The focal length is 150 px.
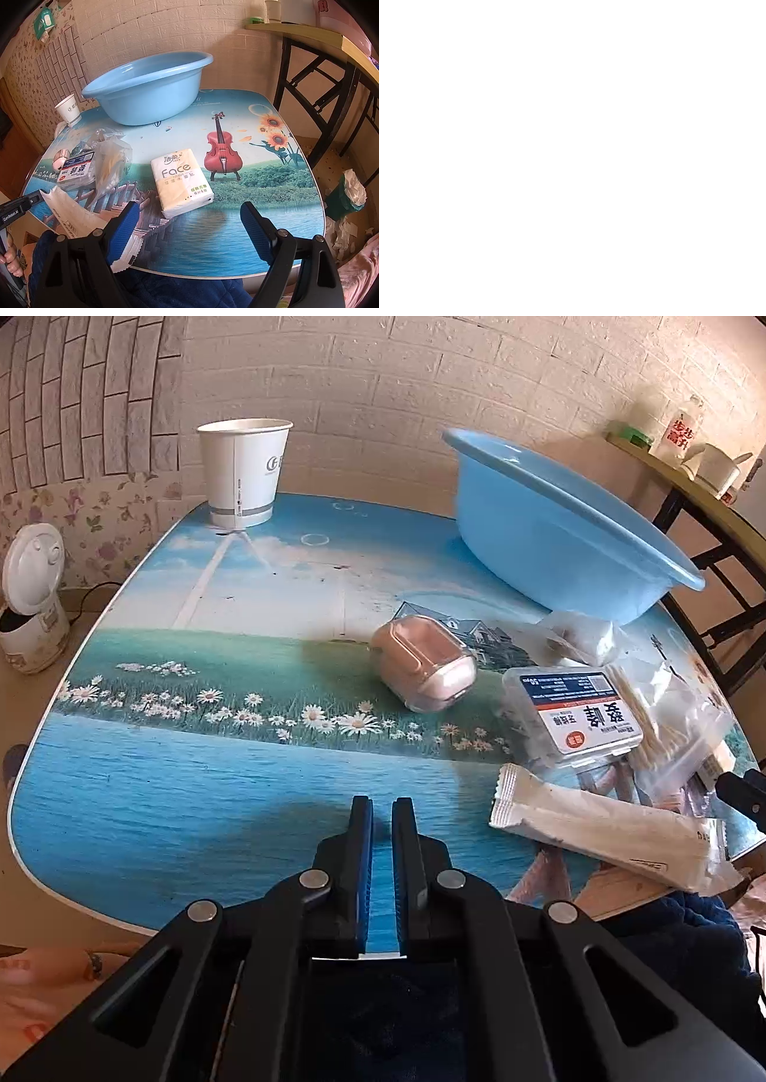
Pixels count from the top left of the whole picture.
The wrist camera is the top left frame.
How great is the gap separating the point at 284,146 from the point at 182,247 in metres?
0.187

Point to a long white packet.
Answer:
(71, 213)

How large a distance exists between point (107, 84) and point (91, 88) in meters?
0.058

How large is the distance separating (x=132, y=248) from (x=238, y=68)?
779 millimetres

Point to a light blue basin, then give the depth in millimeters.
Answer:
(147, 95), 177 millimeters

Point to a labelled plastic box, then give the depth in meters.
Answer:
(76, 171), 0.155 meters

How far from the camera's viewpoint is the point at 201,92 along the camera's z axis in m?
0.313

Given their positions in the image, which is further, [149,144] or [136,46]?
[136,46]

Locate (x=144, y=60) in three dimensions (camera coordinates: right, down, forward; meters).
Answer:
(-0.120, -0.270, 0.298)

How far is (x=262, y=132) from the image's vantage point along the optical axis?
20.2 cm

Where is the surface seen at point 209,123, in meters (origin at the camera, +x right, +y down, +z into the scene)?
(0.032, -0.063, 0.225)

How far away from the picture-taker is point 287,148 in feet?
0.574

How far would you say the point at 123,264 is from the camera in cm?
9.5

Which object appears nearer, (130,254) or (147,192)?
(130,254)

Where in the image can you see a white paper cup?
(68,111)

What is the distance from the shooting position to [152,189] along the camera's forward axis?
15.6 centimetres

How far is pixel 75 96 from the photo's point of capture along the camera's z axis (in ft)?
2.422

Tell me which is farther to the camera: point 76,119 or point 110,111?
point 76,119

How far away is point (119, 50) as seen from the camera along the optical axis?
1.734 ft

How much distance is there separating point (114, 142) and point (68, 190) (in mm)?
125

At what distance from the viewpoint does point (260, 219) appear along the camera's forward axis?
81 millimetres
